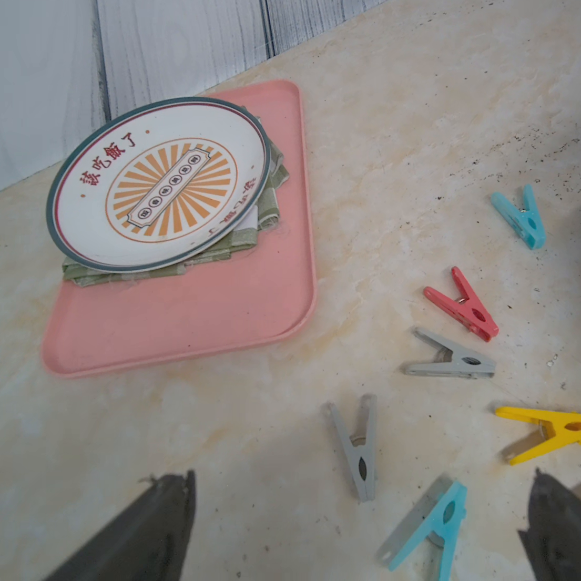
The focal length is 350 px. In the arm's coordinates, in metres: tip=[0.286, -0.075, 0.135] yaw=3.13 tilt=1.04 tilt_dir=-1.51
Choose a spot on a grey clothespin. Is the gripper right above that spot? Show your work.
Grey clothespin: at (470, 365)
Spot straight below the gripper: (373, 502)
Gap right in the image ≈ 0.065 m
Gap up in the image ≈ 0.069 m
Image right, in the arm's axes = (cos(yaw), sin(yaw)) = (cos(3.13), sin(3.13)) = (-1.000, 0.012)
Image up, in the arm's axes = (-sin(yaw), cos(yaw)) = (-0.012, -1.000)
Move = gap right × image right + gap up × image up = 0.065 × (-1.000, 0.012) + 0.069 × (-0.012, -1.000) = (-0.066, -0.068) m
Goal = tip + move = (0.286, -0.075) + (-0.066, -0.068) = (0.220, -0.143) m
Distance to move = √((-0.066)² + (-0.068)²) = 0.095 m
Lined up (within 0.02 m)? 0.095 ≥ 0.02, so no
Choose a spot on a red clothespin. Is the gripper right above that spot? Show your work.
Red clothespin: at (467, 310)
Spot straight below the gripper: (373, 502)
Gap right in the image ≈ 0.070 m
Gap up in the image ≈ 0.105 m
Image right, in the arm's axes = (cos(yaw), sin(yaw)) = (cos(3.13), sin(3.13)) = (-1.000, 0.012)
Image up, in the arm's axes = (-sin(yaw), cos(yaw)) = (-0.012, -1.000)
Move = gap right × image right + gap up × image up = 0.070 × (-1.000, 0.012) + 0.105 × (-0.012, -1.000) = (-0.071, -0.104) m
Goal = tip + move = (0.286, -0.075) + (-0.071, -0.104) = (0.215, -0.179) m
Distance to move = √((-0.071)² + (-0.104)²) = 0.126 m
Lined up (within 0.02 m)? 0.126 ≥ 0.02, so no
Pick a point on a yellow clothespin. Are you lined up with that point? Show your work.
Yellow clothespin: at (569, 428)
Spot straight below the gripper: (373, 502)
Gap right in the image ≈ 0.116 m
Gap up in the image ≈ 0.034 m
Image right, in the arm's axes = (cos(yaw), sin(yaw)) = (cos(3.13), sin(3.13)) = (-1.000, 0.012)
Image up, in the arm's axes = (-sin(yaw), cos(yaw)) = (-0.012, -1.000)
Move = gap right × image right + gap up × image up = 0.116 × (-1.000, 0.012) + 0.034 × (-0.012, -1.000) = (-0.116, -0.033) m
Goal = tip + move = (0.286, -0.075) + (-0.116, -0.033) = (0.170, -0.108) m
Distance to move = √((-0.116)² + (-0.033)²) = 0.121 m
Lined up (within 0.02 m)? 0.121 ≥ 0.02, so no
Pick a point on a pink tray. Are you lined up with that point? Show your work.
Pink tray: at (239, 303)
Spot straight below the gripper: (373, 502)
Gap right in the image ≈ -0.098 m
Gap up in the image ≈ 0.127 m
Image right, in the arm's axes = (cos(yaw), sin(yaw)) = (cos(3.13), sin(3.13)) = (-1.000, 0.012)
Image up, in the arm's axes = (-sin(yaw), cos(yaw)) = (-0.012, -1.000)
Move = gap right × image right + gap up × image up = -0.098 × (-1.000, 0.012) + 0.127 × (-0.012, -1.000) = (0.096, -0.128) m
Goal = tip + move = (0.286, -0.075) + (0.096, -0.128) = (0.382, -0.203) m
Distance to move = √(0.096² + (-0.128)²) = 0.160 m
Lined up (within 0.02 m)? 0.160 ≥ 0.02, so no
